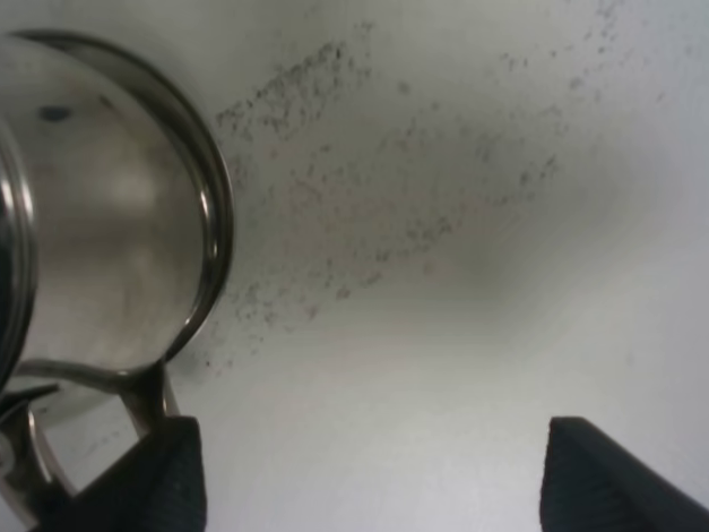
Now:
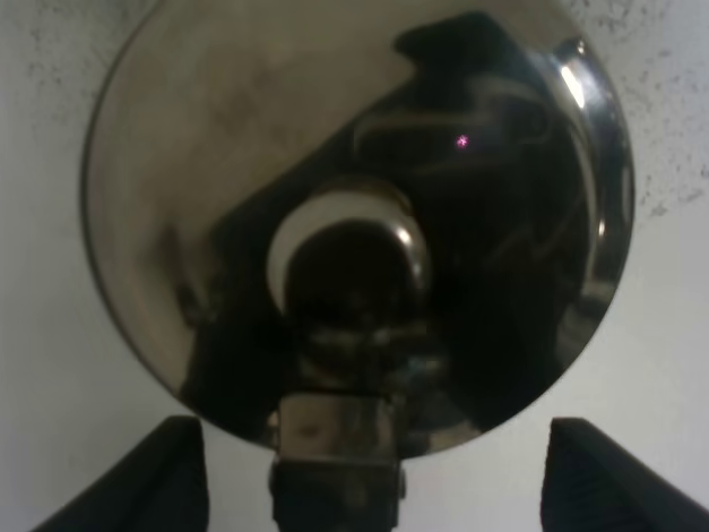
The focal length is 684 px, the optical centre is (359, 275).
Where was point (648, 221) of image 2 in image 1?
[337, 303]
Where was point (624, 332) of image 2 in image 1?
[333, 416]
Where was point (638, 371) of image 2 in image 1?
[353, 459]
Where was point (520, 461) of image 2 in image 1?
out of view
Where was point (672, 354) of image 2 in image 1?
[383, 440]
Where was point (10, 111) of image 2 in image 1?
out of view
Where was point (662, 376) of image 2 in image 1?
[377, 463]
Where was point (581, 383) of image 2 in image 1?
[299, 473]
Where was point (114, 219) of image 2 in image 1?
out of view
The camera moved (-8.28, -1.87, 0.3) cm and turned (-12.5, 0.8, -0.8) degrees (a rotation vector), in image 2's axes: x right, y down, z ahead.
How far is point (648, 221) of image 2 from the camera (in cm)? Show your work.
Match in image 1: (337, 303)
Lens distortion: small
Corrected for the turn = (337, 303) rotated by (12.5, -0.8, 0.8) degrees = (328, 152)
Disparity in x = 328 − 648 = -320 px
Pixels from centre = 328 − 359 = -31 px
Depth = (focal length × move right − pixels from centre × move ahead) ÷ disparity = (684 × (-8.28) − (-31) × 0.3) ÷ (-320) = (-5663.52 − (-9.3)) ÷ (-320) = -5654.22 ÷ (-320) = 17.7 cm
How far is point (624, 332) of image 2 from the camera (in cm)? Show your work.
Match in image 1: (333, 416)
Lens distortion: small
Corrected for the turn = (333, 416) rotated by (12.5, -0.8, 0.8) degrees = (323, 264)
Disparity in x = 323 − 624 = -301 px
Pixels from centre = 323 − 359 = -36 px
Depth = (focal length × move right − pixels from centre × move ahead) ÷ disparity = (684 × (-8.28) − (-36) × 0.3) ÷ (-301) = (-5663.52 − (-10.8)) ÷ (-301) = -5652.72 ÷ (-301) = 18.8 cm
